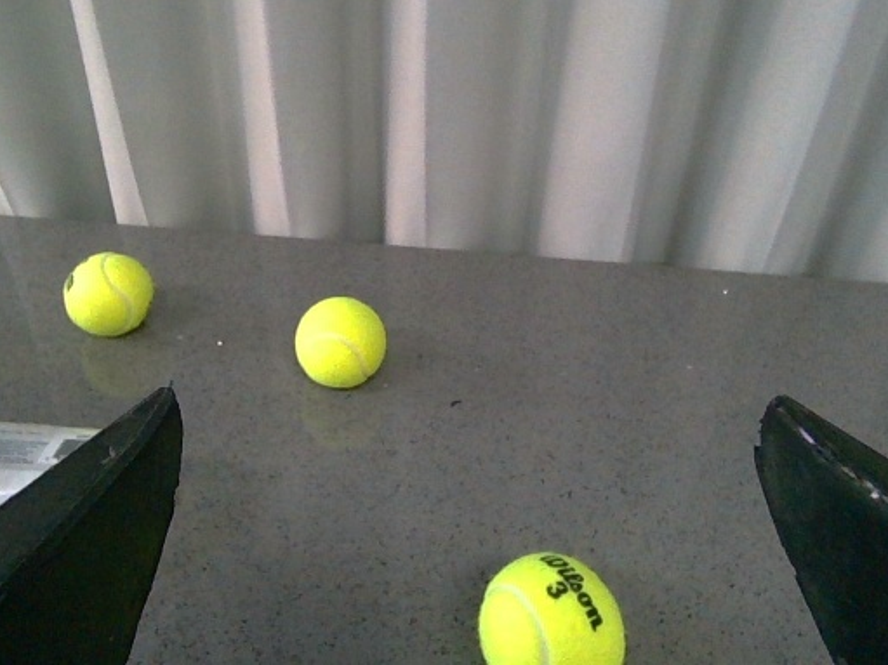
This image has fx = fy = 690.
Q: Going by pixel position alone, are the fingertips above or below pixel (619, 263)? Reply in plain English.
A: The fingertips appear below pixel (619, 263) in the shot.
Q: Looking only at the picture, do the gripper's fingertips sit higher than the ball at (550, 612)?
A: Yes.
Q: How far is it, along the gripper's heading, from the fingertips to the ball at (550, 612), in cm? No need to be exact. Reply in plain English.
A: The along-axis distance from the fingertips to the ball at (550, 612) works out to 11 cm.
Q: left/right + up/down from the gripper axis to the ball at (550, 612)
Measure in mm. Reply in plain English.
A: To center the ball at (550, 612) on the tool axis, the gripper moves 58 mm to the right and 222 mm down.
